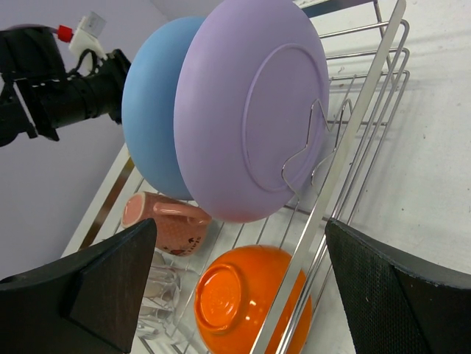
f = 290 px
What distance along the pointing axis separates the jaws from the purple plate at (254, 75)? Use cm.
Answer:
9.8 centimetres
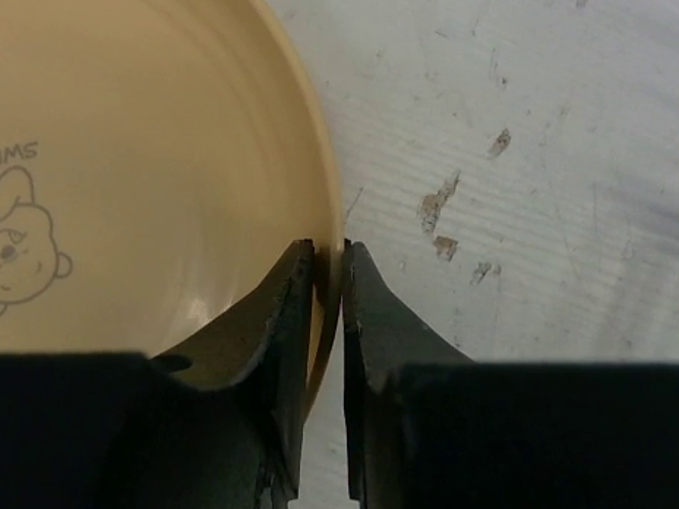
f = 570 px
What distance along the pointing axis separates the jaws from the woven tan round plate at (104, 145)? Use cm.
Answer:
4.3 centimetres
